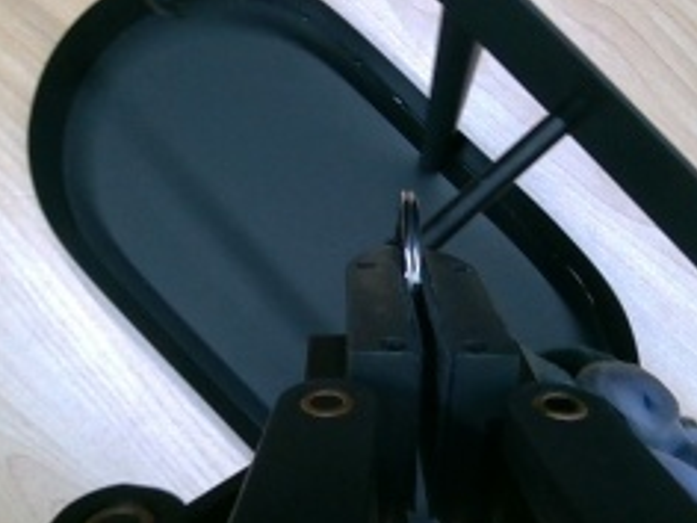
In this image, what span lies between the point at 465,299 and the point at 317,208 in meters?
0.21

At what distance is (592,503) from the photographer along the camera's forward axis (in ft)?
0.19

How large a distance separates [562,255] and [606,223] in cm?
2.9

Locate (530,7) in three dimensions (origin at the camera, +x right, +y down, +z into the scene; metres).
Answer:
(0.029, -0.040, 0.102)

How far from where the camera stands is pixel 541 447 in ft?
0.21

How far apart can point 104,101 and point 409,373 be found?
27.2cm

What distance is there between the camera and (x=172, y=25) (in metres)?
0.31

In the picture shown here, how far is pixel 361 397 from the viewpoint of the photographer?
0.242 feet

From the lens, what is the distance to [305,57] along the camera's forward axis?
30.2cm

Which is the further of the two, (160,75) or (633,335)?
(160,75)

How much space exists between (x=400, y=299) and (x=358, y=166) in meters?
0.21

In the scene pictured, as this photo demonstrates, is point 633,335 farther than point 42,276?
No

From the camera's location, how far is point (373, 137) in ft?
0.97

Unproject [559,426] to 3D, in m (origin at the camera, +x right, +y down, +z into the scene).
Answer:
(0.023, 0.018, 0.069)

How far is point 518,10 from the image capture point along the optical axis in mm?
105

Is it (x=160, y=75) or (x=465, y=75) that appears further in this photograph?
(x=160, y=75)

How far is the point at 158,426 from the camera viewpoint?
0.29 metres
